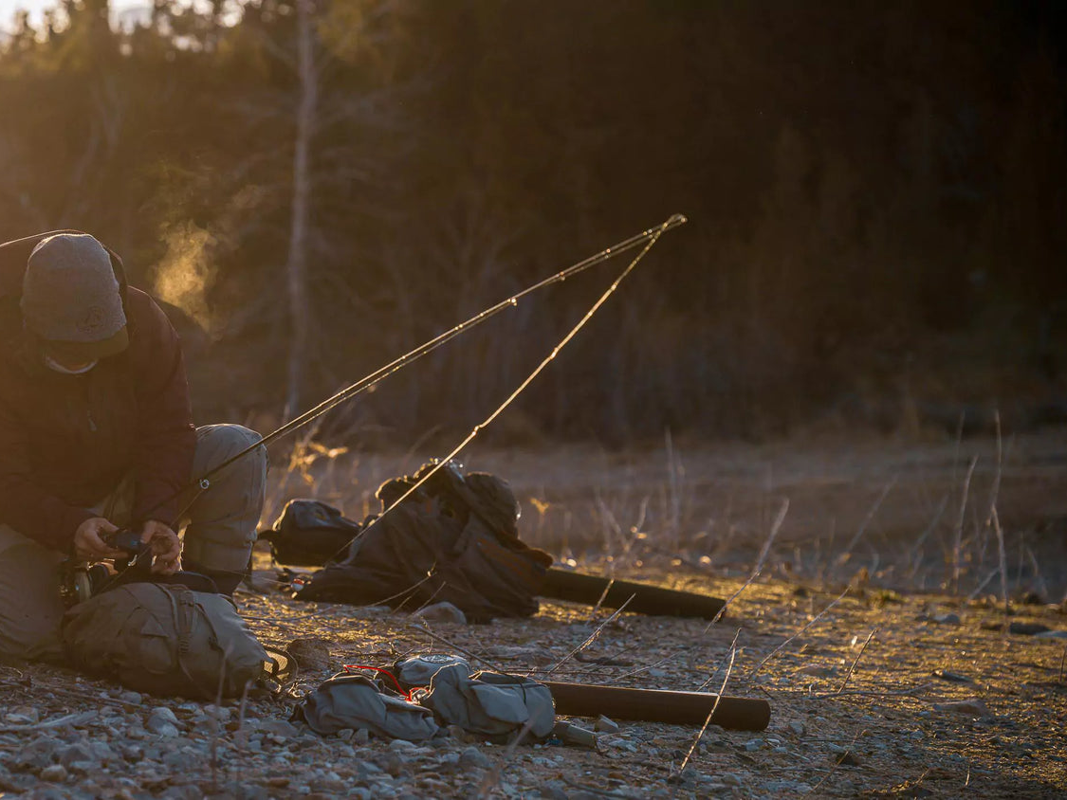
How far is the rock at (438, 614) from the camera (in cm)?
551.2
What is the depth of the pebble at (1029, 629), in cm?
666.8
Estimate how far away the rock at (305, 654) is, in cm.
426.2
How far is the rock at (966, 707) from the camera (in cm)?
469.1
